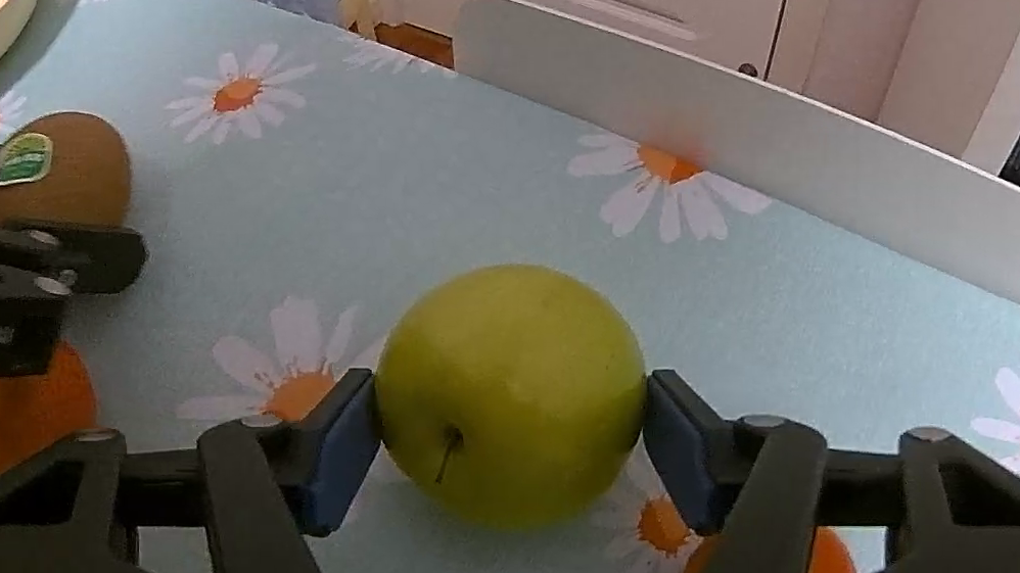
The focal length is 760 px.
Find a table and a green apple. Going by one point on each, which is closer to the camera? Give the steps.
Table: pixel (456, 211), depth ≈ 22.5 cm
Green apple: pixel (512, 395), depth ≈ 11.9 cm
Depths: 11.9 < 22.5
Answer: green apple
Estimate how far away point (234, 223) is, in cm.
22.4
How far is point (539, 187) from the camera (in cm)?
22.9
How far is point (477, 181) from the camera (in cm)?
23.2
